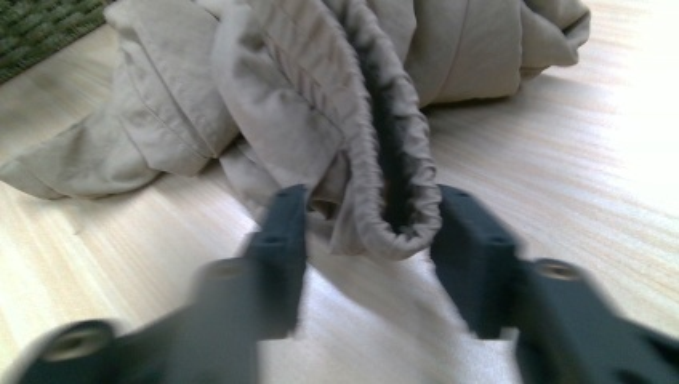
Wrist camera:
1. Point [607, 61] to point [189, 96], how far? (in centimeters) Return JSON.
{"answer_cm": 21.9}
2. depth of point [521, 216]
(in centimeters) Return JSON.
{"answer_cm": 14.1}
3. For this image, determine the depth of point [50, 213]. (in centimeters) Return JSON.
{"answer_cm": 18.6}
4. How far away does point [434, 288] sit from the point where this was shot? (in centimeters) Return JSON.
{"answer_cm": 13.0}
